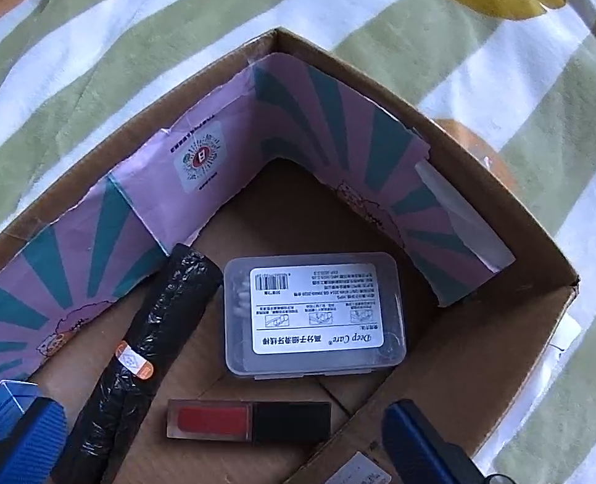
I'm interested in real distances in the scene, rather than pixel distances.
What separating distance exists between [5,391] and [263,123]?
19.6 cm

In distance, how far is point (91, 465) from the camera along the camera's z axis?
141mm

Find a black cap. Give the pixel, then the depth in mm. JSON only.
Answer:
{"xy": [292, 423], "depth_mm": 168}

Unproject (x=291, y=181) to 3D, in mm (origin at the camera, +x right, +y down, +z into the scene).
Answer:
(-3, -36, 223)

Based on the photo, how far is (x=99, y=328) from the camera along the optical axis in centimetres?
18.7

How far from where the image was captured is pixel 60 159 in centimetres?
22.2

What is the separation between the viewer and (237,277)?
0.579 ft

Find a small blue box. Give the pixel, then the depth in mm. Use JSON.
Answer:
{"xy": [2, 410], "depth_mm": 133}

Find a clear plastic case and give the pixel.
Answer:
(313, 313)

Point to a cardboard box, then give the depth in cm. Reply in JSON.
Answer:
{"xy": [523, 239], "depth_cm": 13.1}

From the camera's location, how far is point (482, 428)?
3.94 inches

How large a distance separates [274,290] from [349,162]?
0.242 ft

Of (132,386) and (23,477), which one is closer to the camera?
(23,477)

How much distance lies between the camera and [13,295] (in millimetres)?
124

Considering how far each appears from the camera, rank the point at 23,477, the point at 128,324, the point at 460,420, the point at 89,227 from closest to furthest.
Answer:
the point at 23,477, the point at 460,420, the point at 89,227, the point at 128,324

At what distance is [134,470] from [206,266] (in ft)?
0.395

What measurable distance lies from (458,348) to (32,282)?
187 mm

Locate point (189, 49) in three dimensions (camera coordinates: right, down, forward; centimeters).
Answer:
(-7.4, -14.9, 25.3)

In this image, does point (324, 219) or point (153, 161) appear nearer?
point (153, 161)

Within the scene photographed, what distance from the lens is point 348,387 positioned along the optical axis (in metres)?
0.187

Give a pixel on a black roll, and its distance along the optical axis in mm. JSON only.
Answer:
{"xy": [140, 375], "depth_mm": 160}

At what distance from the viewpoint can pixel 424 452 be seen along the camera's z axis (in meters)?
0.083
